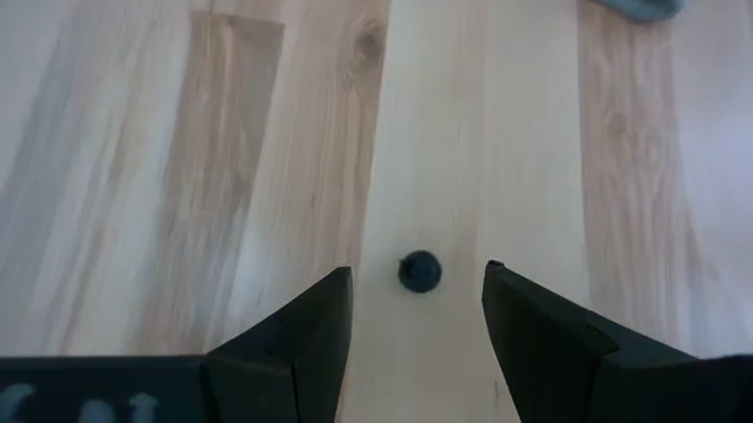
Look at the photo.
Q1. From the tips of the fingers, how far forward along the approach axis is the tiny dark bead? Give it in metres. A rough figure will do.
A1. I'd say 0.03 metres.

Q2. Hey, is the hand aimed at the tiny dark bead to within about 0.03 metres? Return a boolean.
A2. True

